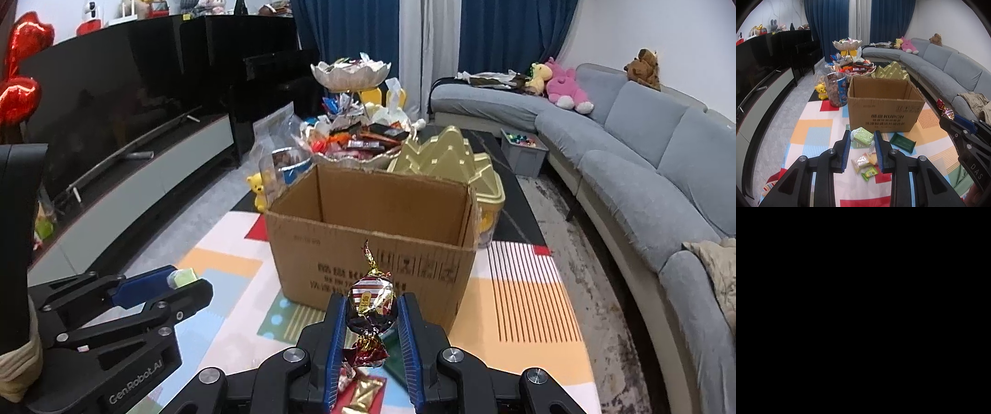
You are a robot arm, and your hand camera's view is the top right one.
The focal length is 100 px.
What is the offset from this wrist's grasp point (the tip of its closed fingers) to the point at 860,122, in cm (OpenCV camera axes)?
(-0.7, 1.2, 18.1)

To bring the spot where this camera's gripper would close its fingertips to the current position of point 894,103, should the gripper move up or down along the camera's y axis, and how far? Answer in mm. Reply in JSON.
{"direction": "up", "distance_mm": 47}

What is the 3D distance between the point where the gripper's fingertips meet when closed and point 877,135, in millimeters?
29

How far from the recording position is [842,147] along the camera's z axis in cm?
8.5

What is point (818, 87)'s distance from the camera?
463 millimetres

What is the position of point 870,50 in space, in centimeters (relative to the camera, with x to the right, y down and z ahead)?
(16.5, -113.4, 169.0)

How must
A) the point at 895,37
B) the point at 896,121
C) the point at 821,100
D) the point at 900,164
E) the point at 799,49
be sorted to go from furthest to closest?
the point at 895,37
the point at 799,49
the point at 821,100
the point at 896,121
the point at 900,164

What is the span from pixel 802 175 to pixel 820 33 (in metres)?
2.862

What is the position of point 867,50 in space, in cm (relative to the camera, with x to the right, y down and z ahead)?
(9.7, -116.3, 171.7)

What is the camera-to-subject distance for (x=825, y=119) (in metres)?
0.399

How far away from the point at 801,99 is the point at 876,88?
3.976 feet

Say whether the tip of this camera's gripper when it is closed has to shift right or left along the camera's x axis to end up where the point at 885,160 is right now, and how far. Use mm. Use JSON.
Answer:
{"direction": "right", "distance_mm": 19}

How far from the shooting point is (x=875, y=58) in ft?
5.740

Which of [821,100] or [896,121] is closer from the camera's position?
[896,121]

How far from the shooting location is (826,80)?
37.4cm

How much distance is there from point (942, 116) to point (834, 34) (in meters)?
2.727

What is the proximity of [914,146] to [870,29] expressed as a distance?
8.997 ft

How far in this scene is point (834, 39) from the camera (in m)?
1.983

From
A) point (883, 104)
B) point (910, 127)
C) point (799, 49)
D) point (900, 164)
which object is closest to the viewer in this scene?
point (900, 164)

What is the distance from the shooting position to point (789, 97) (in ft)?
4.014

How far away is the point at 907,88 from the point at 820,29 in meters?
2.697

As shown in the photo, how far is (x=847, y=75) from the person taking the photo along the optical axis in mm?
474

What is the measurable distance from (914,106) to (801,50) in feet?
6.071

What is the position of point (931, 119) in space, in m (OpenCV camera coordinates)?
(0.343, 0.055, 0.399)

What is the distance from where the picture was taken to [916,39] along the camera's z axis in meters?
1.902

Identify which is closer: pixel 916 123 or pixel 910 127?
pixel 910 127

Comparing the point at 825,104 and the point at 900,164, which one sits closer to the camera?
the point at 900,164
